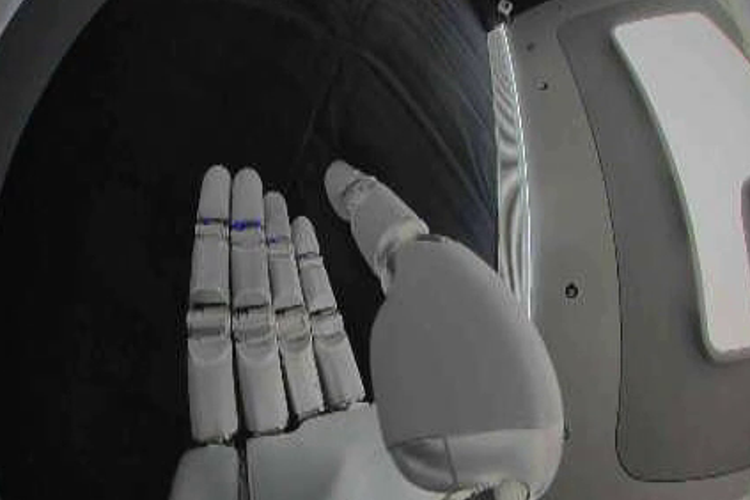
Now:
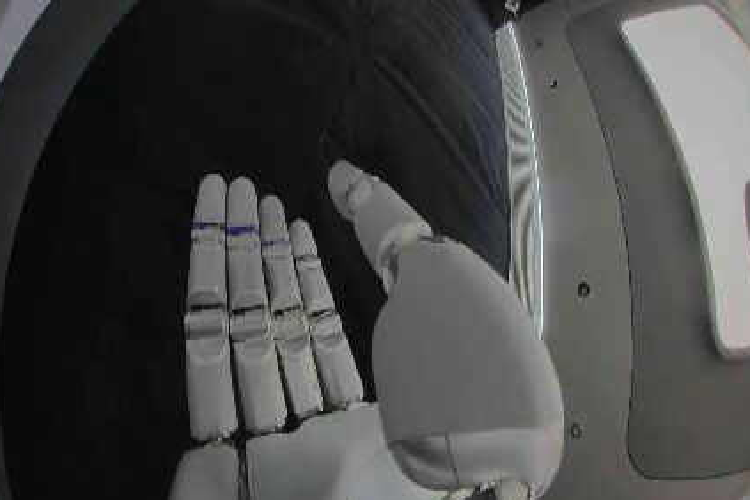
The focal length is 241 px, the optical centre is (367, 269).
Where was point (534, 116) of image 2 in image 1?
[524, 118]
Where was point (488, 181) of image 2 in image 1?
[477, 182]
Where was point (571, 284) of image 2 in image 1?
[559, 286]
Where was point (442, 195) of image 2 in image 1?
[430, 196]
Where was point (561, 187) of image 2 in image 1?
[550, 188]
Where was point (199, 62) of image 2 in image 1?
[183, 57]
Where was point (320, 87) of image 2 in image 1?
[306, 84]
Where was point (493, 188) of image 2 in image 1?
[482, 189]
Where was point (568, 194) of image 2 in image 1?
[557, 196]
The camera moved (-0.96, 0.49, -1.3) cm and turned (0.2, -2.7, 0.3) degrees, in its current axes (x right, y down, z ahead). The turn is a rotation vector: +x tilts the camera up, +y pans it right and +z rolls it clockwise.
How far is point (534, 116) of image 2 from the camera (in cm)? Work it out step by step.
Same point in image 1: (524, 118)
Lens distortion: too large to triangulate
Depth ≈ 142.0 cm
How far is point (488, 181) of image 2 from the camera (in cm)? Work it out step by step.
Same point in image 1: (477, 182)
Lens distortion: too large to triangulate
Depth ≈ 117.4 cm
